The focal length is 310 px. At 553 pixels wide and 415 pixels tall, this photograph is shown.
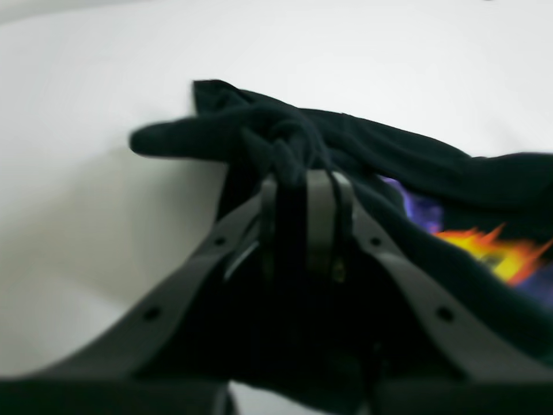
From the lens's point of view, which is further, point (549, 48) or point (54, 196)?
point (549, 48)

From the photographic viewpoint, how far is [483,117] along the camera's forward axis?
1.244ft

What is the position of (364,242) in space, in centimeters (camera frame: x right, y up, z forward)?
(2.5, -1.0, 8.7)

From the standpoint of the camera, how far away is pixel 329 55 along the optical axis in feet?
1.314

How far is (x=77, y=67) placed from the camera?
370mm

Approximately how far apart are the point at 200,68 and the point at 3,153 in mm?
214

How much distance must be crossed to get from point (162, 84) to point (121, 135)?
0.077 metres

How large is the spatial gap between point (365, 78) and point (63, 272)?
382 millimetres

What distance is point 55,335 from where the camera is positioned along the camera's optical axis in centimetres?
26.2

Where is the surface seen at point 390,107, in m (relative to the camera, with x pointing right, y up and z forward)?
(0.140, 0.122, 0.373)

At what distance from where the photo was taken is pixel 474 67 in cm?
41.2

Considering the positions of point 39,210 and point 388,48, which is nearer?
point 39,210

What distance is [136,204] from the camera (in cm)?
30.9

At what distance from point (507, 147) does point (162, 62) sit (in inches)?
16.89

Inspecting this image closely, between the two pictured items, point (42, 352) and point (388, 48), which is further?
point (388, 48)

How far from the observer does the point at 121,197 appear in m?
0.311

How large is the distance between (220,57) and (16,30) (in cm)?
23.8

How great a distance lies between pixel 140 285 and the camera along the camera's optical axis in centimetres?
27.9

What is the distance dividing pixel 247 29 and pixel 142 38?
128 mm

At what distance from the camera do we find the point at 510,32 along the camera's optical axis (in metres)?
0.453

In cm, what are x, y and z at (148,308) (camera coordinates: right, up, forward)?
(-2.6, -2.1, 6.7)
